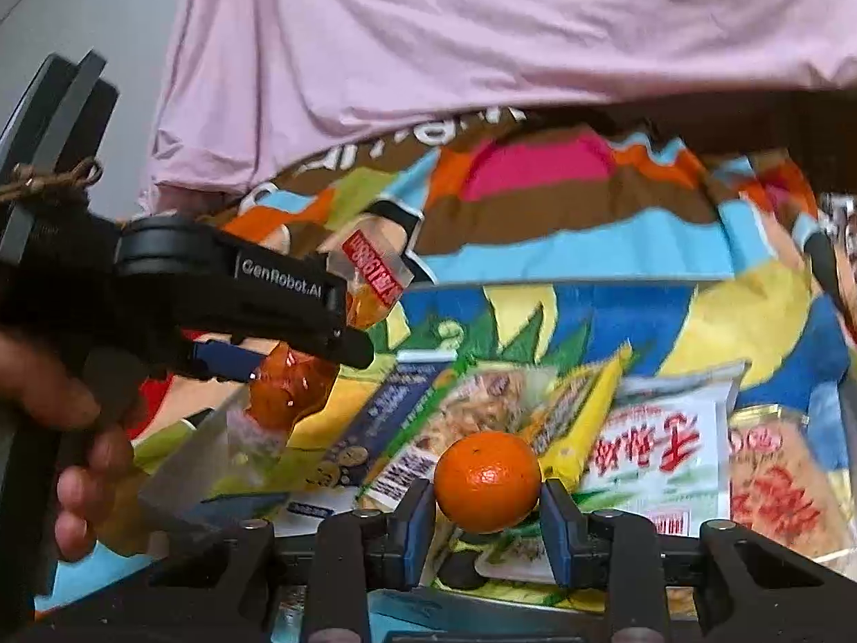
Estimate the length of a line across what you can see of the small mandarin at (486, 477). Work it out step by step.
Actual size: about 2.8 cm
Edges: (475, 433), (501, 531)
Size in the image = sqrt((501 - 475)^2 + (531 - 433)^2) = 101 px
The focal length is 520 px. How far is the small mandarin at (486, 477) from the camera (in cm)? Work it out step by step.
Distance = focal length * actual size / size in the image = 520 * 2.8 / 101 = 14.4 cm
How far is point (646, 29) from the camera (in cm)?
45.3
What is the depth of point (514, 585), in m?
0.182
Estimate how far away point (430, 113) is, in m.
0.569
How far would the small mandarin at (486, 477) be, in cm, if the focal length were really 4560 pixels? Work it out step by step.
Distance = focal length * actual size / size in the image = 4560 * 2.8 / 101 = 126.4 cm
